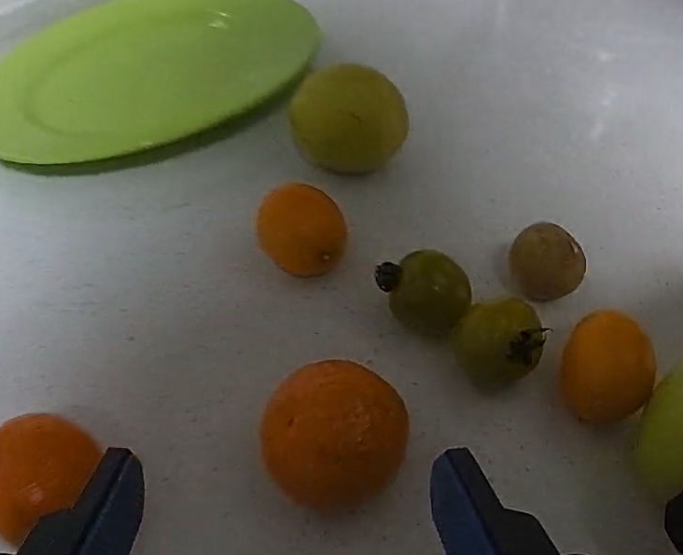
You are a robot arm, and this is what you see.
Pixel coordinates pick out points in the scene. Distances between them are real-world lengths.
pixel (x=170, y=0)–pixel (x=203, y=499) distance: 0.359 metres
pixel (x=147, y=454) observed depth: 0.168 metres
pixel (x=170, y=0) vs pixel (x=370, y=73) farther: pixel (x=170, y=0)
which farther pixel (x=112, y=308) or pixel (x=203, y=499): pixel (x=112, y=308)
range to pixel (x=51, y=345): 0.196 metres
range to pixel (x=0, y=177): 0.269 metres
